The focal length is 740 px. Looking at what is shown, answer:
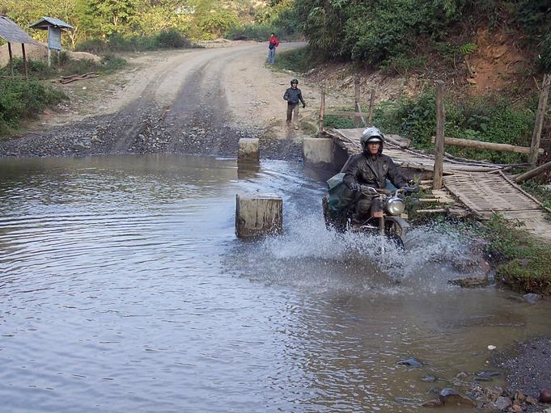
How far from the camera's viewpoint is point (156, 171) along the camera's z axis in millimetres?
19115

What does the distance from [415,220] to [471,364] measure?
518 centimetres

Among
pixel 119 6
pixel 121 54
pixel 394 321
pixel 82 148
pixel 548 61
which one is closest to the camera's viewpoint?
pixel 394 321

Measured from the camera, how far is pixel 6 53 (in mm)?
36564

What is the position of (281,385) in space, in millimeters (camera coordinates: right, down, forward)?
(51, 1544, 6360)

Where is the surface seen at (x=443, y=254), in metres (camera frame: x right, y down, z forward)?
(2.33, 0.66, 10.05)

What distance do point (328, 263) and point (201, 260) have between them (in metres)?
1.83

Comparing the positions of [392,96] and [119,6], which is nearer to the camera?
[392,96]

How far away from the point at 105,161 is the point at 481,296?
14544mm

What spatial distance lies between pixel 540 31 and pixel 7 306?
58.5 ft

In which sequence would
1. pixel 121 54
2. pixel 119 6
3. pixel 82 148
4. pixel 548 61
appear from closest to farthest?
1. pixel 548 61
2. pixel 82 148
3. pixel 121 54
4. pixel 119 6

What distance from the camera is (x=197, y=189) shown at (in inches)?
650

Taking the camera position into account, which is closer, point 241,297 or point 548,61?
point 241,297

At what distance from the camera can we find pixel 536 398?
572 centimetres

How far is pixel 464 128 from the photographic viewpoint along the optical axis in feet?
58.6

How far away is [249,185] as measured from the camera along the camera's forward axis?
17150 mm

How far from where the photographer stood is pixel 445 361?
6.64 metres

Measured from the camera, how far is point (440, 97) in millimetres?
12472

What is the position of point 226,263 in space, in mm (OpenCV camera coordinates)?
(-680, 799, 10485)

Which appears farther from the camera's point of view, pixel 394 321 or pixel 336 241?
pixel 336 241

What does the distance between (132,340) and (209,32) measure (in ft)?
174

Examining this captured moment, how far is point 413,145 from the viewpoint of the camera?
55.5 feet

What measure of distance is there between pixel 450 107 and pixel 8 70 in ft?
65.2
